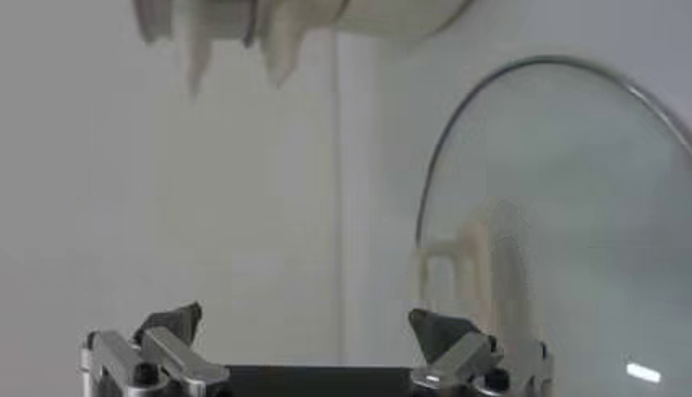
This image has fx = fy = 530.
Q1. Guess how far the spot at <405, 243> is from the lens. Report lengths in cm. Answer in JSON.
A1. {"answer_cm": 49.8}

Q2. the spot at <205, 98> further than 30 cm from cam
Answer in JSON.
A2. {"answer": true}

Q3. For this image, determine the depth of the spot at <276, 303>. Report lengths in cm. Answer in JSON.
A3. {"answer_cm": 68.1}

Q4. distance from camera to the spot at <125, 289>, in cm? Answer in JSON.
A4. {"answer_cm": 63.0}

Q5. is the camera less than 35 cm away from the spot at <67, 334>
Answer in JSON.
A5. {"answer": false}

Q6. What's the distance to the spot at <130, 260> from the camera position, in cm? Answer in JSON.
A6. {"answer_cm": 63.0}

Q7. Between the spot at <205, 98> and the spot at <67, 334>, what's the distance, in cm? Answer in JSON.
A7. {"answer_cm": 33.4}

